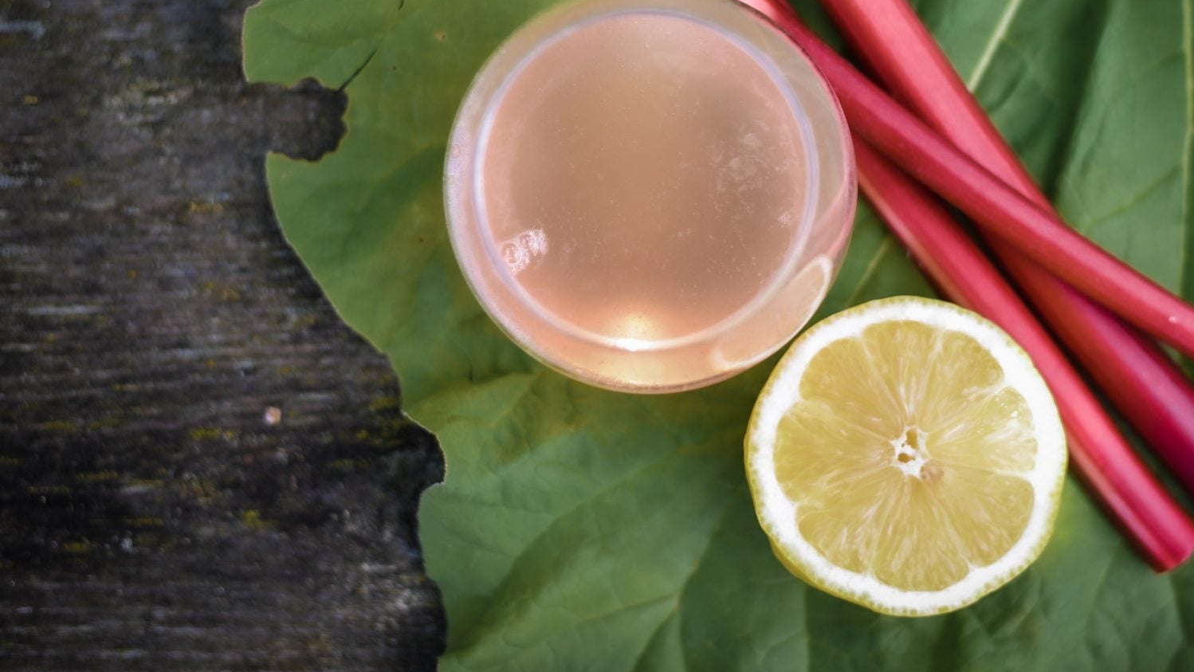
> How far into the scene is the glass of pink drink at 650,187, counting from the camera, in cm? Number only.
27.5
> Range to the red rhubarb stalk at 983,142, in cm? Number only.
31.1
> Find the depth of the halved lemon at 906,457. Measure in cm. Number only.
29.8
